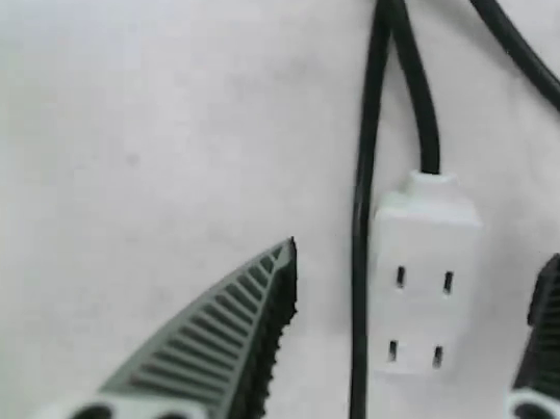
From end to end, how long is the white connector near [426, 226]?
Approximately 6.0 centimetres.
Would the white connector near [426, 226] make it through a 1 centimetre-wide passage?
No.
